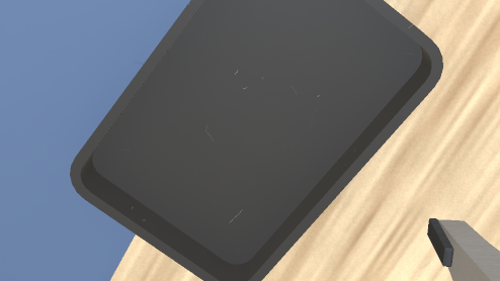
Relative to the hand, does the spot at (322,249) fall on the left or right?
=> I'm going with right.
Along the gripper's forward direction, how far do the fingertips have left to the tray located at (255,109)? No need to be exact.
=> 7 centimeters ahead.
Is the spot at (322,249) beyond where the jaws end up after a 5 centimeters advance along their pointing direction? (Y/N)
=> Y
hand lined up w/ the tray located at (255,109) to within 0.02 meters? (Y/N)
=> Y
